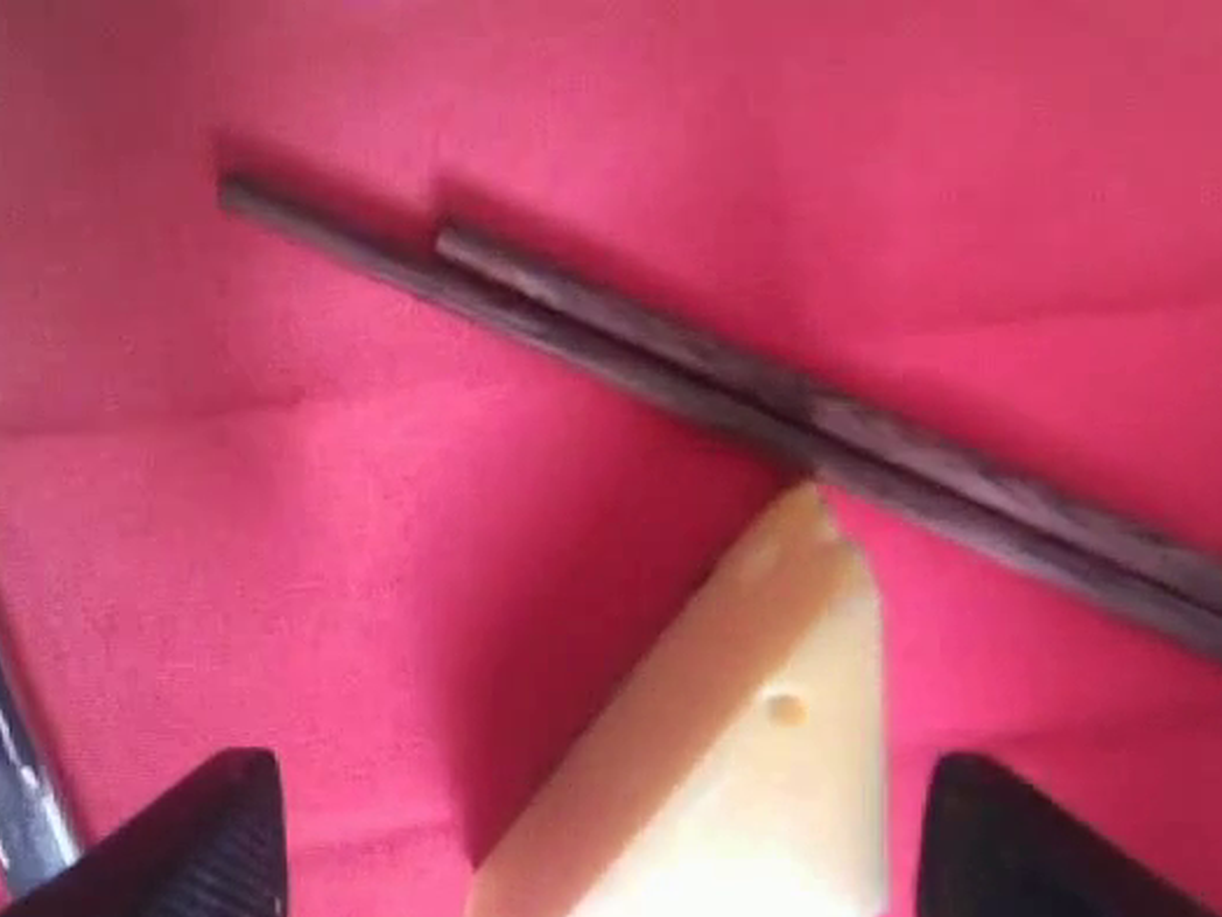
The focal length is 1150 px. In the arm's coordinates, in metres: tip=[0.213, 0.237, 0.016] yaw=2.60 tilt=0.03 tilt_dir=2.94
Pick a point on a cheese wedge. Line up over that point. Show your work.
Cheese wedge: pixel (721, 866)
Where the gripper would land: (614, 836)
Offset right in the picture ~ 0.011 m
Offset up in the picture ~ -0.001 m
Picture right, in the arm's axes = (cos(yaw), sin(yaw)) = (cos(2.60), sin(2.60)) = (-0.857, 0.516)
Picture up, in the arm's axes = (-sin(yaw), cos(yaw)) = (-0.516, -0.857)
Move = offset right * picture right + offset up * picture up = 0.011 * (-0.857, 0.516) + (-0.001) * (-0.516, -0.857) = (-0.009, 0.007) m
Target = tip + move = (0.213, 0.237) + (-0.009, 0.007) = (0.204, 0.244) m
Length of the move = sqrt((-0.009)**2 + 0.007**2) = 0.011 m
Lined up before the move (within 0.02 m)? 0.011 < 0.02, so yes
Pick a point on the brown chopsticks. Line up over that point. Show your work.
Brown chopsticks: pixel (791, 418)
Where the gripper would land: (614, 836)
Offset right in the picture ~ 0.022 m
Offset up in the picture ~ 0.038 m
Picture right, in the arm's axes = (cos(yaw), sin(yaw)) = (cos(2.60), sin(2.60)) = (-0.857, 0.516)
Picture up, in the arm's axes = (-sin(yaw), cos(yaw)) = (-0.516, -0.857)
Move = offset right * picture right + offset up * picture up = 0.022 * (-0.857, 0.516) + 0.038 * (-0.516, -0.857) = (-0.038, -0.021) m
Target = tip + move = (0.213, 0.237) + (-0.038, -0.021) = (0.175, 0.216) m
Length of the move = sqrt((-0.038)**2 + (-0.021)**2) = 0.043 m
Lined up before the move (within 0.02 m)? 0.043 >= 0.02, so no
